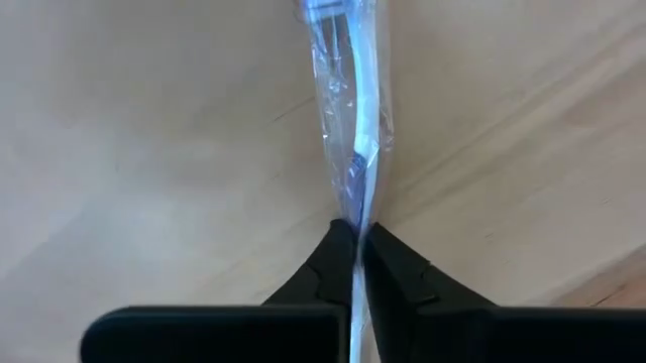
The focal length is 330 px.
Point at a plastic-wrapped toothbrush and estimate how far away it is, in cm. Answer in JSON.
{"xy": [346, 21], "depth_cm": 7.6}
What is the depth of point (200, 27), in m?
0.07
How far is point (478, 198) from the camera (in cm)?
10.1
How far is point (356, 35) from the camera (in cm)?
7.7
